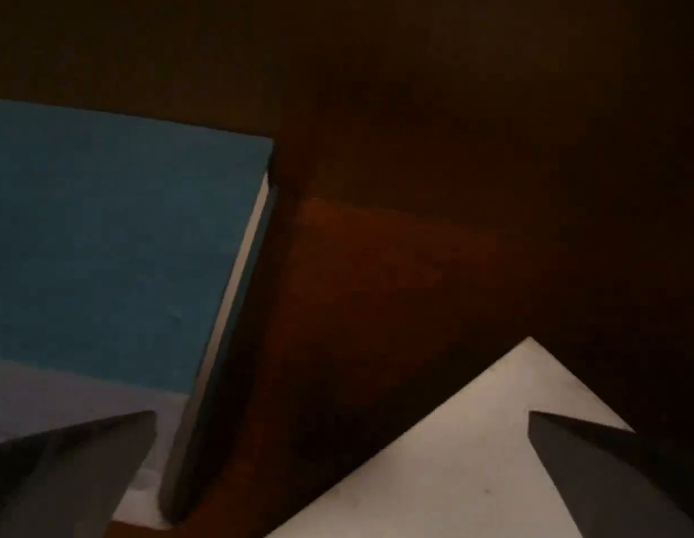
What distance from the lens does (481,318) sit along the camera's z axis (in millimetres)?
229

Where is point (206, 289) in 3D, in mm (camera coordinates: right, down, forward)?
(-49, 7, 186)

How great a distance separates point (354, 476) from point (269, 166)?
0.498ft

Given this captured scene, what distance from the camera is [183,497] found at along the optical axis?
0.167m

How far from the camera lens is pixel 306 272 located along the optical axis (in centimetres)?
23.6

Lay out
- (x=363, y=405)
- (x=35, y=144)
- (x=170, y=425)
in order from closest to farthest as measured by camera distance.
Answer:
(x=170, y=425) → (x=363, y=405) → (x=35, y=144)

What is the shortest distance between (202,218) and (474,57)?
123 mm

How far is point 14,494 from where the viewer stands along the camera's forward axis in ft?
0.228

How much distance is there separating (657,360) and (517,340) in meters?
0.063

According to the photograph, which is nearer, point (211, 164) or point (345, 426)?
point (345, 426)

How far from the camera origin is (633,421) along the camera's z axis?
20.5 cm

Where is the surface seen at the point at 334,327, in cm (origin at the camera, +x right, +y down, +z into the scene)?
(-0.5, 2.3, 22.0)

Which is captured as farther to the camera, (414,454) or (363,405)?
(363,405)

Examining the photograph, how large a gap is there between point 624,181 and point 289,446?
18.6 cm

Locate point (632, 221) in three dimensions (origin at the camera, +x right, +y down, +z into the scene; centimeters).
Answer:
(13.8, -2.3, 25.6)

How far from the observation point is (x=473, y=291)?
9.39 inches

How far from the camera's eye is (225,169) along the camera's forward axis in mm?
226

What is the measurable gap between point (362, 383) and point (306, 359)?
0.077ft

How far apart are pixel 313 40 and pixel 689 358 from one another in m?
0.208

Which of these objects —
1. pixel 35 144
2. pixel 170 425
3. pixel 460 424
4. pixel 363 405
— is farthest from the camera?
pixel 35 144

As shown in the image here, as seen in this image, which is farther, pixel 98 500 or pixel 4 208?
pixel 4 208

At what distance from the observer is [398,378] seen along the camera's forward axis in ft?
0.678

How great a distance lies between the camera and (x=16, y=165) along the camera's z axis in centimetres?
21.6
